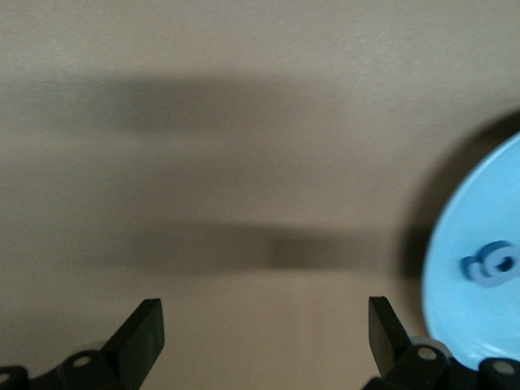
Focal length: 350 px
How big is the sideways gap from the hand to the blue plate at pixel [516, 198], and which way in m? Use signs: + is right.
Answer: +0.147
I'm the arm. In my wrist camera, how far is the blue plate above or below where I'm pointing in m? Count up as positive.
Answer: +0.041
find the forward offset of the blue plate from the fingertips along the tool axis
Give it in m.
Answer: 0.046
